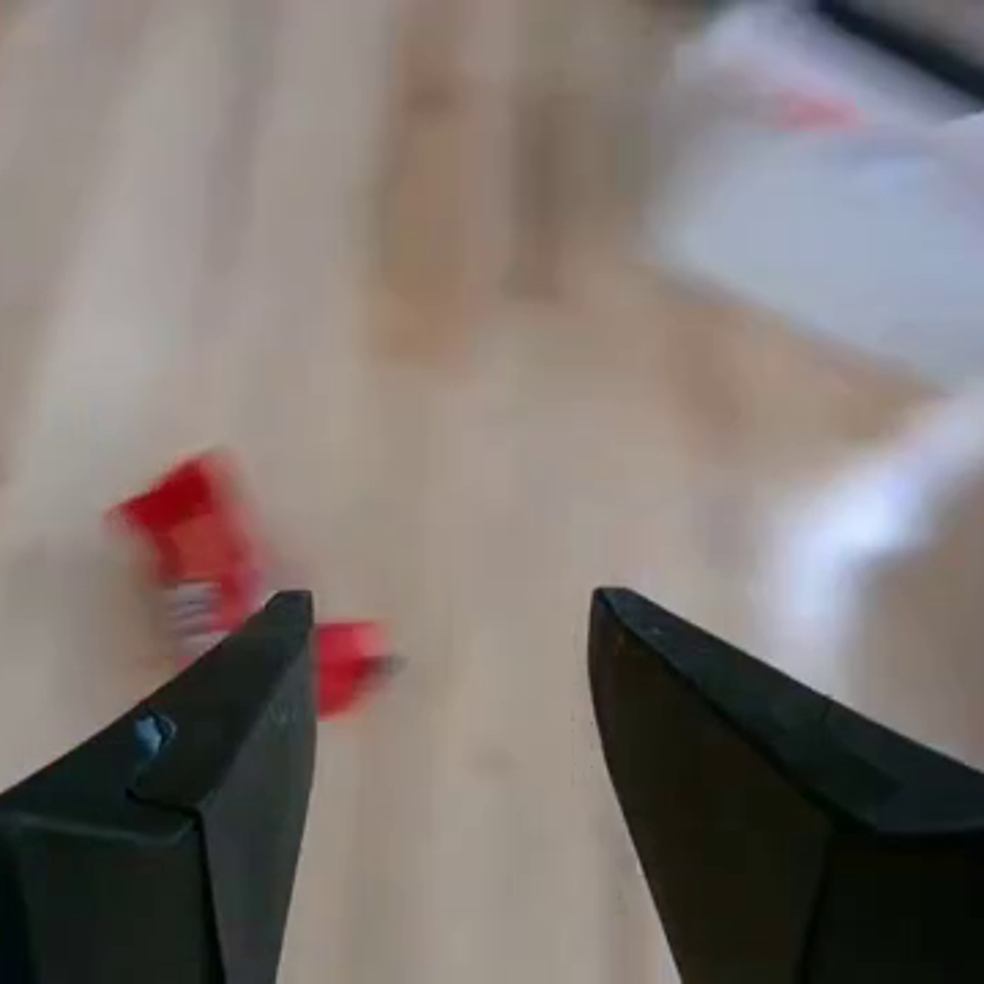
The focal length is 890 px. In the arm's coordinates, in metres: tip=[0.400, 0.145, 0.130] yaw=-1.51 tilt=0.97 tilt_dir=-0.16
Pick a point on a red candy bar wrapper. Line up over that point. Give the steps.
Red candy bar wrapper: at (187, 515)
Spot straight below the gripper: (261, 849)
Error right in the image ≈ -0.032 m
Error up in the image ≈ 0.074 m
Image right, in the arm's axes = (cos(yaw), sin(yaw)) = (cos(-1.51), sin(-1.51)) = (0.061, -0.998)
Image up, in the arm's axes = (-sin(yaw), cos(yaw)) = (0.998, 0.061)
Move = error right * image right + error up * image up = -0.032 * (0.061, -0.998) + 0.074 * (0.998, 0.061) = (0.072, 0.036) m
Goal = tip + move = (0.400, 0.145) + (0.072, 0.036) = (0.472, 0.181) m
Length of the move = sqrt(0.072^2 + 0.036^2) = 0.080 m
Lined up to begin with (within 0.02 m)? 0.080 >= 0.02, so no
